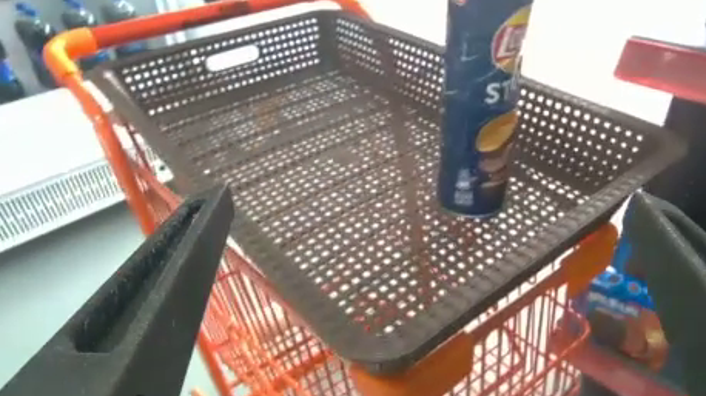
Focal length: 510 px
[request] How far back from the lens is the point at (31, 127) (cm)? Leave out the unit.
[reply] 148.7
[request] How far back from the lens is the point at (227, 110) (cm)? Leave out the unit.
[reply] 66.3
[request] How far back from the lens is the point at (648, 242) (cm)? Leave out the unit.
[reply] 10.8
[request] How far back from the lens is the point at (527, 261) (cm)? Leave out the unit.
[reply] 31.5
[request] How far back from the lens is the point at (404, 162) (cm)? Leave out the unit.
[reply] 54.5
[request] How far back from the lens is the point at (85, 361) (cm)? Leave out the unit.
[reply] 7.6
